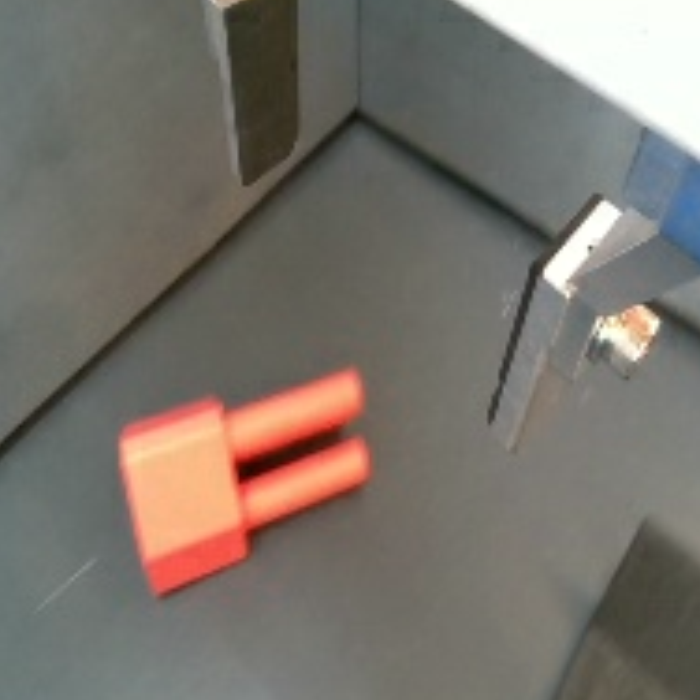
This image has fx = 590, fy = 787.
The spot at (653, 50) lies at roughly 66 millimetres from the camera.
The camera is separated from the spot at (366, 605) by 247 millimetres.
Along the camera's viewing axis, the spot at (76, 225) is 300 millimetres out.
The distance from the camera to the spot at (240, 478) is 276 millimetres.
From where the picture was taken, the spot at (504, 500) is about 271 millimetres away.
